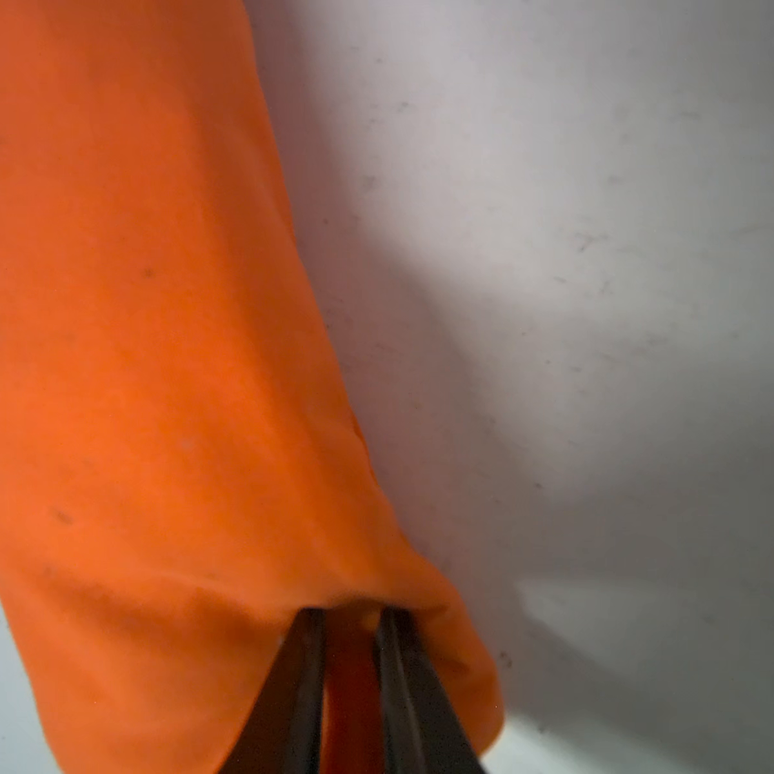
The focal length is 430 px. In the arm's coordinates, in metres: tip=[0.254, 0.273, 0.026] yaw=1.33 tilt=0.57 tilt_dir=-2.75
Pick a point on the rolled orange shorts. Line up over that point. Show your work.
Rolled orange shorts: at (103, 335)
Spot straight below the gripper: (348, 631)
Error right in the picture ~ -0.038 m
Error up in the picture ~ 0.060 m
Picture right, in the arm's axes = (cos(yaw), sin(yaw)) = (cos(1.33), sin(1.33)) = (0.238, 0.971)
Picture up, in the arm's axes = (-sin(yaw), cos(yaw)) = (-0.971, 0.238)
Move = error right * picture right + error up * picture up = -0.038 * (0.238, 0.971) + 0.060 * (-0.971, 0.238) = (-0.067, -0.023) m
New position = tip + move = (0.254, 0.273) + (-0.067, -0.023) = (0.187, 0.250) m
Length of the move = sqrt((-0.067)**2 + (-0.023)**2) = 0.071 m
Already lined up (within 0.02 m)? 0.071 >= 0.02, so no
